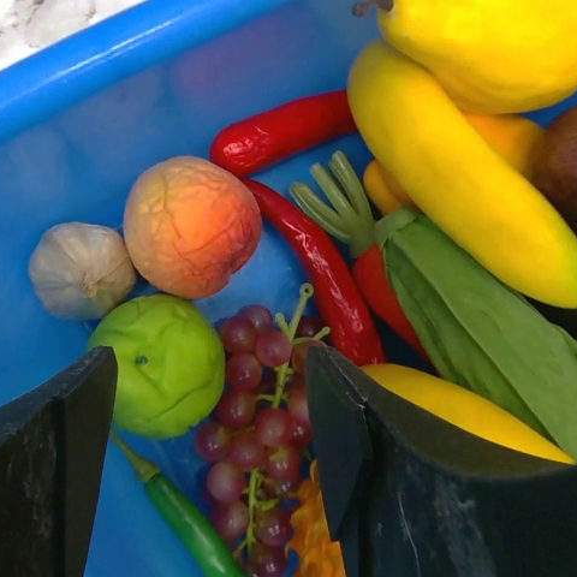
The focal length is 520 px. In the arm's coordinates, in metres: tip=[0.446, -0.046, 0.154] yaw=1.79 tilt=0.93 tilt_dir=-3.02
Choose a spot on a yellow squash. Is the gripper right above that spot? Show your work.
Yellow squash: at (428, 391)
Where the gripper would land: (195, 343)
Error right in the picture ≈ 0.093 m
Error up in the picture ≈ -0.019 m
Picture right, in the arm's axes = (cos(yaw), sin(yaw)) = (cos(1.79), sin(1.79)) = (-0.217, 0.976)
Picture up, in the arm's axes = (-sin(yaw), cos(yaw)) = (-0.976, -0.217)
Move = error right · picture right + error up · picture up = 0.093 · (-0.217, 0.976) + (-0.019) · (-0.976, -0.217) = (-0.002, 0.095) m
Goal = tip + move = (0.446, -0.046) + (-0.002, 0.095) = (0.444, 0.049) m
Length of the move = √((-0.002)² + 0.095²) = 0.095 m
Lined up (within 0.02 m)? 0.095 ≥ 0.02, so no
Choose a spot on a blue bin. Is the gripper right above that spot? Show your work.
Blue bin: at (21, 156)
Where the gripper would land: (195, 343)
Error right in the picture ≈ -0.061 m
Error up in the picture ≈ 0.066 m
Picture right, in the arm's axes = (cos(yaw), sin(yaw)) = (cos(1.79), sin(1.79)) = (-0.217, 0.976)
Picture up, in the arm's axes = (-sin(yaw), cos(yaw)) = (-0.976, -0.217)
Move = error right · picture right + error up · picture up = -0.061 · (-0.217, 0.976) + 0.066 · (-0.976, -0.217) = (-0.051, -0.074) m
Goal = tip + move = (0.446, -0.046) + (-0.051, -0.074) = (0.395, -0.120) m
Length of the move = √((-0.051)² + (-0.074)²) = 0.090 m
Lined up (within 0.02 m)? 0.090 ≥ 0.02, so no
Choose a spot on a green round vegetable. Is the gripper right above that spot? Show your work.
Green round vegetable: at (162, 339)
Where the gripper would land: (195, 343)
Error right in the picture ≈ -0.014 m
Error up in the picture ≈ 0.002 m
Picture right, in the arm's axes = (cos(yaw), sin(yaw)) = (cos(1.79), sin(1.79)) = (-0.217, 0.976)
Picture up, in the arm's axes = (-sin(yaw), cos(yaw)) = (-0.976, -0.217)
Move = error right · picture right + error up · picture up = -0.014 · (-0.217, 0.976) + 0.002 · (-0.976, -0.217) = (0.001, -0.014) m
Goal = tip + move = (0.446, -0.046) + (0.001, -0.014) = (0.447, -0.060) m
Length of the move = √(0.001² + (-0.014)²) = 0.014 m
Lined up (within 0.02 m)? 0.014 < 0.02, so yes
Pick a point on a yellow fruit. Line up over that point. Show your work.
Yellow fruit: at (474, 195)
Where the gripper would land: (195, 343)
Error right in the picture ≈ 0.105 m
Error up in the picture ≈ 0.059 m
Picture right, in the arm's axes = (cos(yaw), sin(yaw)) = (cos(1.79), sin(1.79)) = (-0.217, 0.976)
Picture up, in the arm's axes = (-sin(yaw), cos(yaw)) = (-0.976, -0.217)
Move = error right · picture right + error up · picture up = 0.105 · (-0.217, 0.976) + 0.059 · (-0.976, -0.217) = (-0.080, 0.090) m
Goal = tip + move = (0.446, -0.046) + (-0.080, 0.090) = (0.366, 0.044) m
Length of the move = √((-0.080)² + 0.090²) = 0.120 m
Lined up to begin with (within 0.02 m)? 0.120 ≥ 0.02, so no
